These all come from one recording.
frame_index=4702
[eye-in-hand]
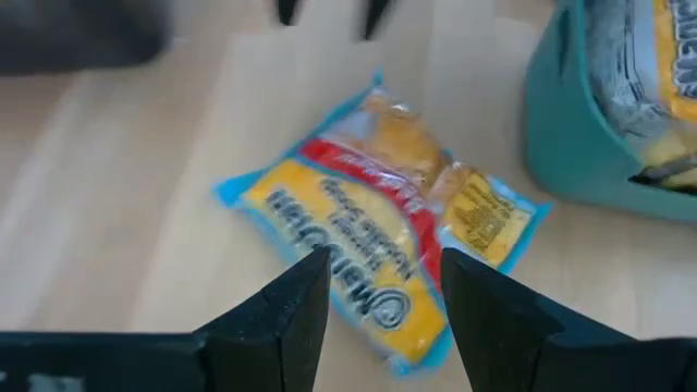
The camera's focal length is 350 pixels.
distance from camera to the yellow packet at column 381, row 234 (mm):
185
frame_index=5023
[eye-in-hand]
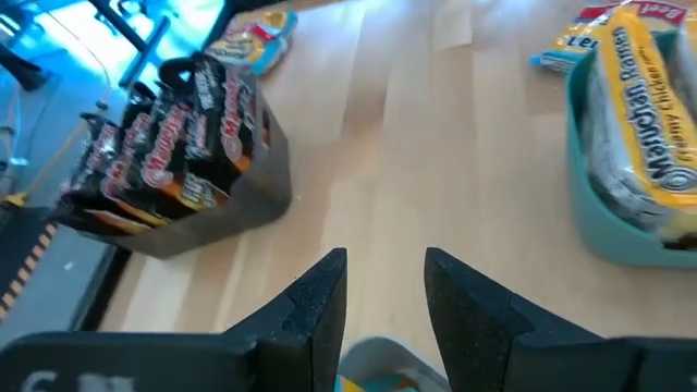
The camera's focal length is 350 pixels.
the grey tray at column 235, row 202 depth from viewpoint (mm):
312
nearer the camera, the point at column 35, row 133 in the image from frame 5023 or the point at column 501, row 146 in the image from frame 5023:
point at column 501, row 146 in the image from frame 5023
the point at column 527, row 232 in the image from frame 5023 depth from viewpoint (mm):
274
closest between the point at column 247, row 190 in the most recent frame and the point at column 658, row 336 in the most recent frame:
point at column 658, row 336 in the most recent frame
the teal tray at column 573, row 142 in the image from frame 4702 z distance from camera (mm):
179
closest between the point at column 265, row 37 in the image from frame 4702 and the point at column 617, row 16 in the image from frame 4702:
point at column 617, row 16 in the image from frame 4702
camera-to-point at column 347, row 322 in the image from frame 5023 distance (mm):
284
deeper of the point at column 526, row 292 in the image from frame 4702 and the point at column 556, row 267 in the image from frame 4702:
point at column 556, row 267 in the image from frame 4702
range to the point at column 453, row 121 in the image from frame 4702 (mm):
239
